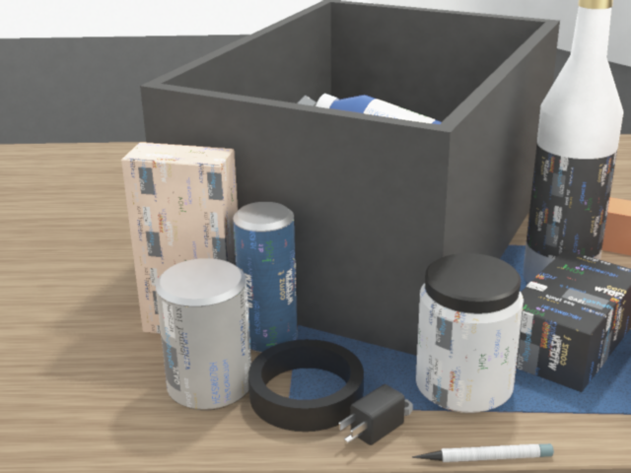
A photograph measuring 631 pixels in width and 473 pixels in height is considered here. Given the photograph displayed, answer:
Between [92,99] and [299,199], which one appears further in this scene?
[92,99]

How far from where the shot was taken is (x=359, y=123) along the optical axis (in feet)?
2.378

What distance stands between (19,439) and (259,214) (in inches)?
10.66

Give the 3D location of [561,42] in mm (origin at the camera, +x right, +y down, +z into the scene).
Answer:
(1365, -1075, 4852)

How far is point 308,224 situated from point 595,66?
30.0 centimetres

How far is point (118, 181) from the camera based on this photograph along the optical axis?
45.96 inches

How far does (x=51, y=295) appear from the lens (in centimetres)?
90.9

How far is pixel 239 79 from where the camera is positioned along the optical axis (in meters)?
0.944

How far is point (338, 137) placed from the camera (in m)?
0.739

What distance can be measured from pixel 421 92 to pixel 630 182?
30.0cm

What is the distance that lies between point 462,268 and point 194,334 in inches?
8.81

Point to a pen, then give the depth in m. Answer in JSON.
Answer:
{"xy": [489, 452], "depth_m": 0.673}

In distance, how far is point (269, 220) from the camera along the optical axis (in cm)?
75.1

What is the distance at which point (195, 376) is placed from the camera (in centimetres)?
71.7

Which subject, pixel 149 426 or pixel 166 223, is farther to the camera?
pixel 166 223

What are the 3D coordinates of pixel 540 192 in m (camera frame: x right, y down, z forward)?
(0.222, -0.043, 0.861)

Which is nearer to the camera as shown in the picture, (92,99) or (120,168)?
(120,168)

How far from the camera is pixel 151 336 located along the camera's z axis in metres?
0.837

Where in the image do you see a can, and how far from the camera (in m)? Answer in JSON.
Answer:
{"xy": [204, 333], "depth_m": 0.697}
